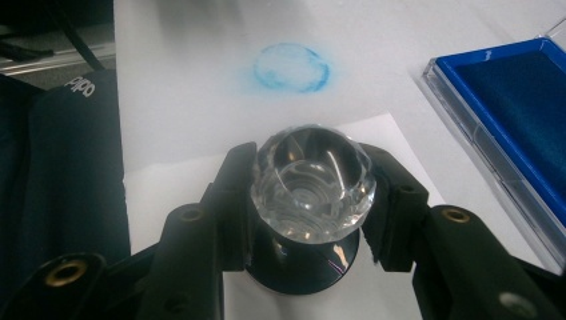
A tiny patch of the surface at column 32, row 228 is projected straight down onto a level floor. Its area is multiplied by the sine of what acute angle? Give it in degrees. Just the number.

85

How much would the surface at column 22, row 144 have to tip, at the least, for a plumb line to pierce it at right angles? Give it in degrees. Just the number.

55

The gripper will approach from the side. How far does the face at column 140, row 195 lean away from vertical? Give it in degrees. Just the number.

89

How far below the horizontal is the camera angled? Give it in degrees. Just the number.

60

